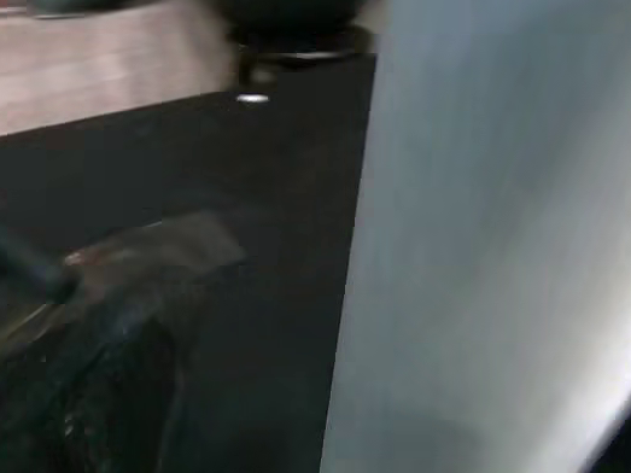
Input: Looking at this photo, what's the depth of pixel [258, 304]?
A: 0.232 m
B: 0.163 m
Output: A
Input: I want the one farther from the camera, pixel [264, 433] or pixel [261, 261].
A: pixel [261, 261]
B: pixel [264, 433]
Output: A
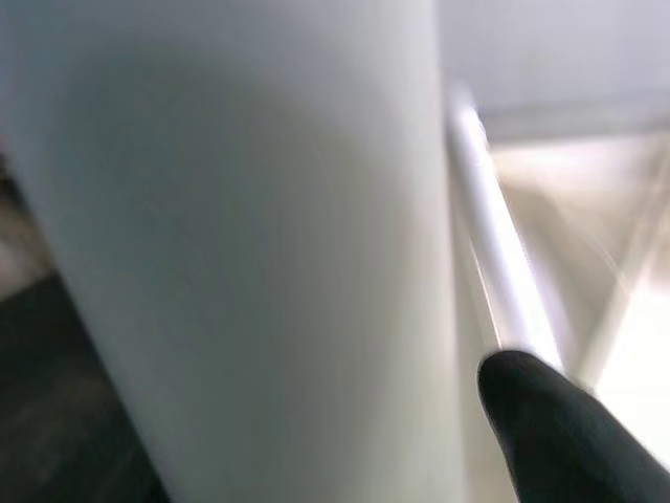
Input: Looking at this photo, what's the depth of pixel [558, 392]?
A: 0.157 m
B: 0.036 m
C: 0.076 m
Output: C
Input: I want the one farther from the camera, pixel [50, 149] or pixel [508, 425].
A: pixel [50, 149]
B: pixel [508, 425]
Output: A
